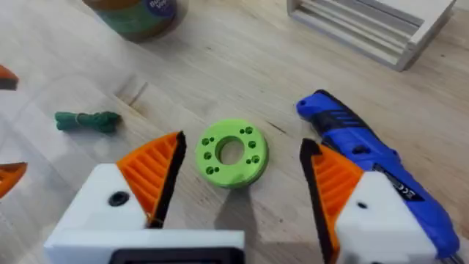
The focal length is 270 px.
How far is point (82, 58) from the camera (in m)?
0.47
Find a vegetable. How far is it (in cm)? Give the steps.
Location: (87, 120)
Endpoints: (57, 122), (119, 122)
Apparent span = 119 - 57 = 62 px
Physical span ~ 9.1 cm
Distance from the camera = focal length * physical span / apparent span = 270 * 9.1 / 62 = 39.6 cm
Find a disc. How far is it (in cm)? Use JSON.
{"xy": [231, 153], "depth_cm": 34.6}
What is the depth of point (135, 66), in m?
0.44
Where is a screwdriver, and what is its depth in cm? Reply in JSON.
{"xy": [374, 158], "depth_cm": 27.1}
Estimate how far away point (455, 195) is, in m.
0.28
